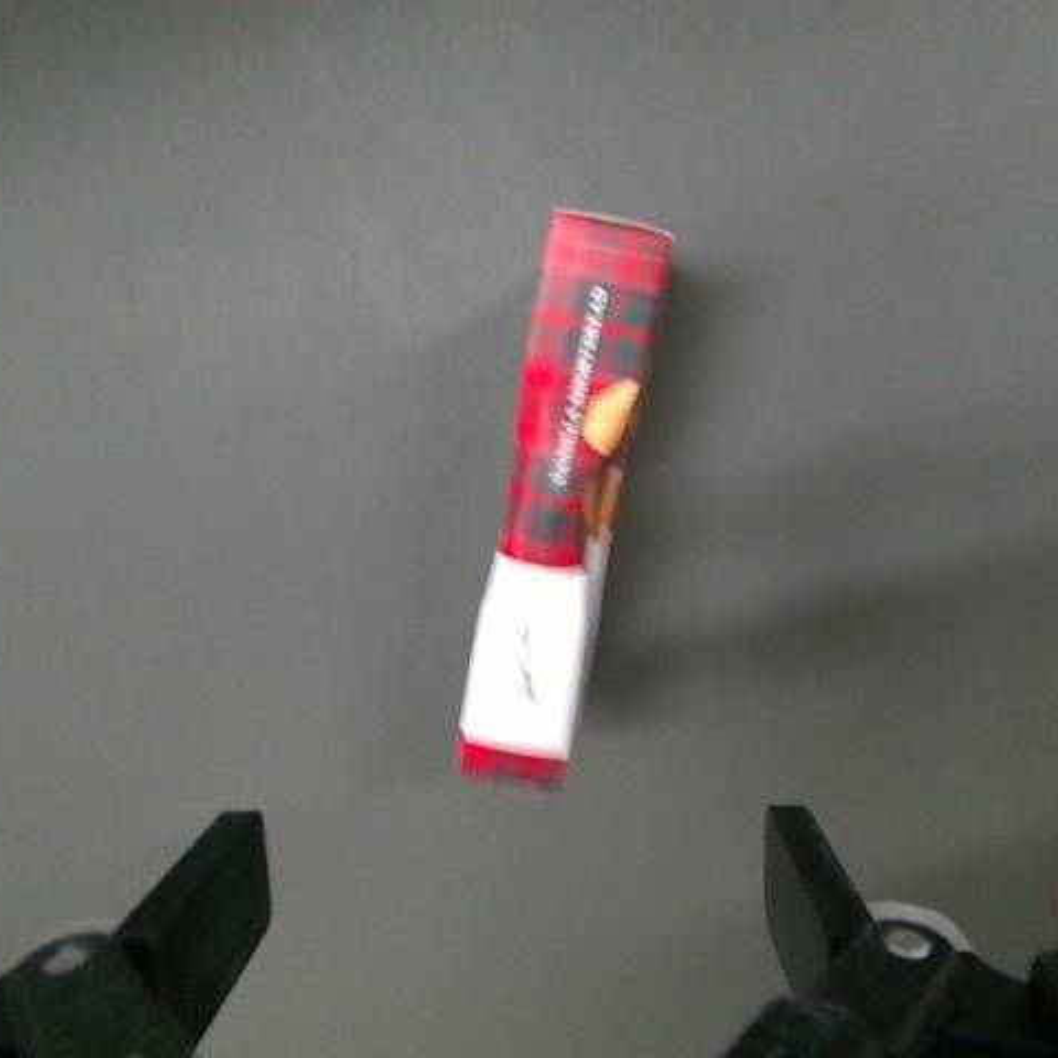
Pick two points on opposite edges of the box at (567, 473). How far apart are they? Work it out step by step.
Physical span ≈ 20.4 cm
Edges: (511, 778), (614, 219)
Span in pixels = √((614 − 511)² + (778 − 219)²) = 568 px
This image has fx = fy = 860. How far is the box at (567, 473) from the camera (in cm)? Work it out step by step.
Distance = focal length × physical span ÷ span in pixels = 860 × 20.4 ÷ 568 = 30.9 cm
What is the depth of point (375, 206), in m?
0.38
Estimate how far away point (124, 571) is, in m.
0.42
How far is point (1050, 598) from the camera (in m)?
0.40
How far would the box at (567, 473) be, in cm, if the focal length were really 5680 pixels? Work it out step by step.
Distance = focal length × physical span ÷ span in pixels = 5680 × 20.4 ÷ 568 = 204.0 cm
